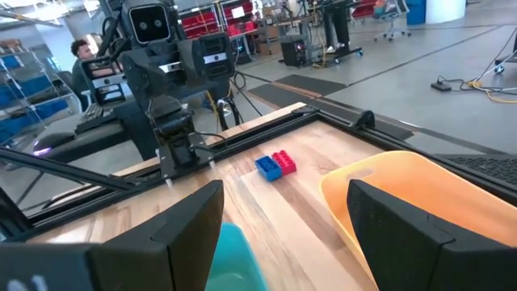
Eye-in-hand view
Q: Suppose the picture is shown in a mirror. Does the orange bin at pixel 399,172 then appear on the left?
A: yes
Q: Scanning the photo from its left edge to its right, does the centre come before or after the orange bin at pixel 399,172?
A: before
